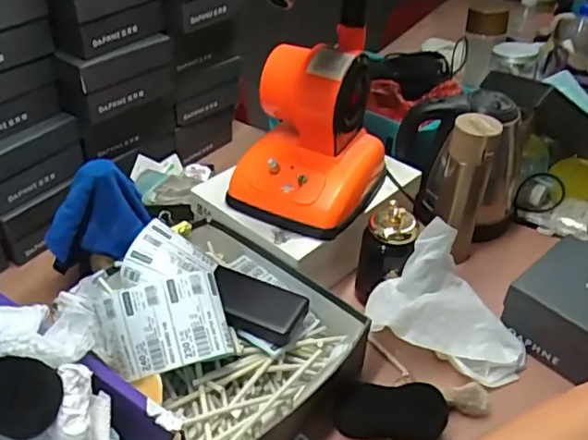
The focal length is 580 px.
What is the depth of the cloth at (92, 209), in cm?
78.6
